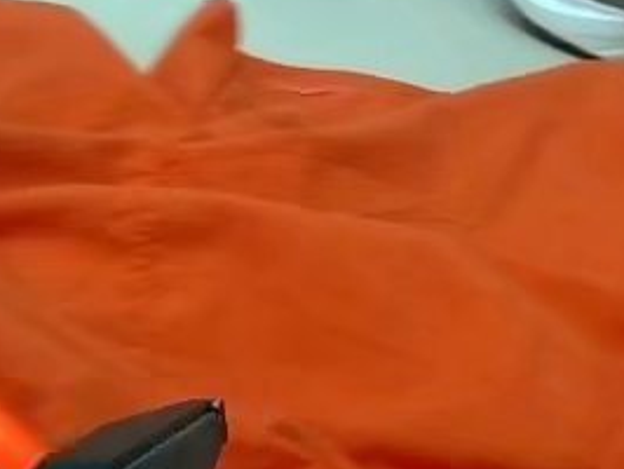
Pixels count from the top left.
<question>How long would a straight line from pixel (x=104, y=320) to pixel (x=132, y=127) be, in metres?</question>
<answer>0.093m or so.</answer>
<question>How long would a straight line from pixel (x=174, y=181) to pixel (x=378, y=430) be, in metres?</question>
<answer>0.119m or so.</answer>
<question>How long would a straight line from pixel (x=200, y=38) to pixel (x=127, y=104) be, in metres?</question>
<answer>0.076m or so.</answer>
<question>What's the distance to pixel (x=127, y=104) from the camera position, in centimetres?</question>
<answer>It's roughly 31.3cm from the lens.</answer>
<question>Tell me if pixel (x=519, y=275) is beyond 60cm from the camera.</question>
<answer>no</answer>
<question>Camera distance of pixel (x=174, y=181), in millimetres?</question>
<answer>Roughly 287mm from the viewpoint.</answer>
